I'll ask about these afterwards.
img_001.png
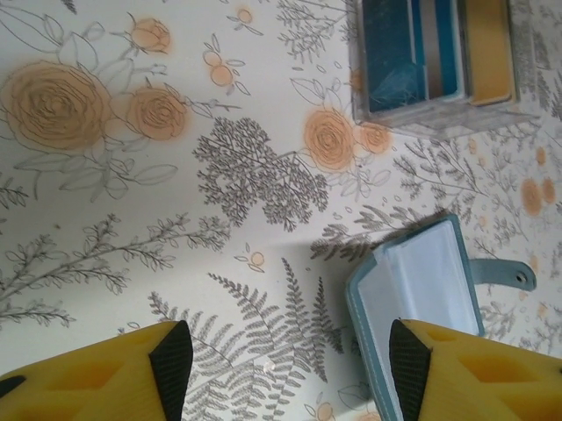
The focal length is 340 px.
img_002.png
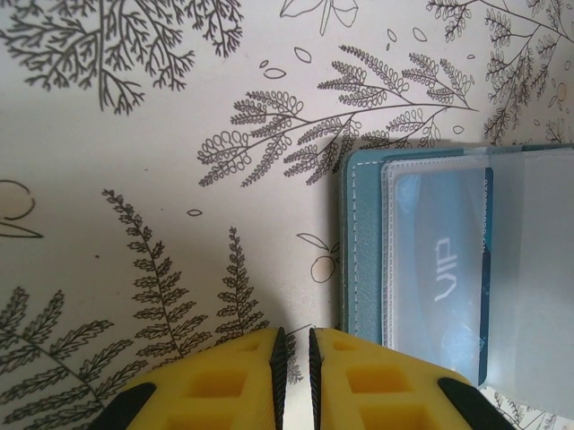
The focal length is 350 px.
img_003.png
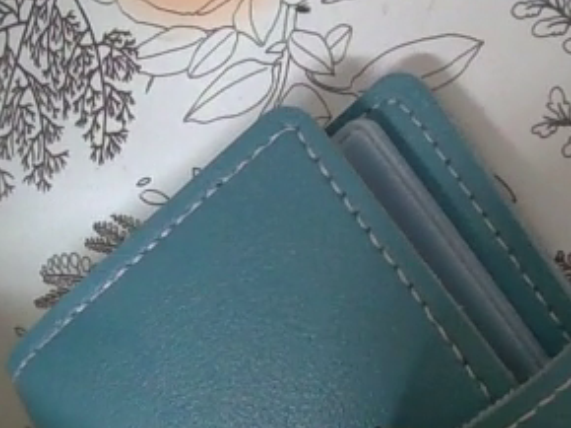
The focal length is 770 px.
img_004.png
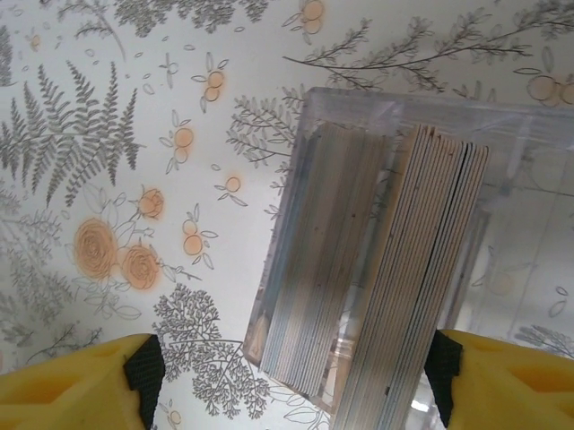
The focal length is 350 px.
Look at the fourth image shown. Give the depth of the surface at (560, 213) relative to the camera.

about 131 mm

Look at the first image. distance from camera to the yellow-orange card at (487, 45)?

about 216 mm

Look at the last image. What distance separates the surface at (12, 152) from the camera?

about 263 mm

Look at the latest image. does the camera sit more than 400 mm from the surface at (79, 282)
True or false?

false

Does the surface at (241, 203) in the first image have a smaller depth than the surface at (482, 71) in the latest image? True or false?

false

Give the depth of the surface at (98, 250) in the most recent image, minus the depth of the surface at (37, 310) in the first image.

91 mm

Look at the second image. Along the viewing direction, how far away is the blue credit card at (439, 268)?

about 113 mm

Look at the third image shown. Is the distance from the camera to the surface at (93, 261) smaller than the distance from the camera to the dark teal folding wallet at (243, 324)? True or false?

false

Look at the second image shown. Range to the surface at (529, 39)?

about 149 mm

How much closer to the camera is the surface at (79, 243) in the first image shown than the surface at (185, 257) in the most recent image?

54 mm

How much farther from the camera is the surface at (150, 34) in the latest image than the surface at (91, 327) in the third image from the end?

139 mm

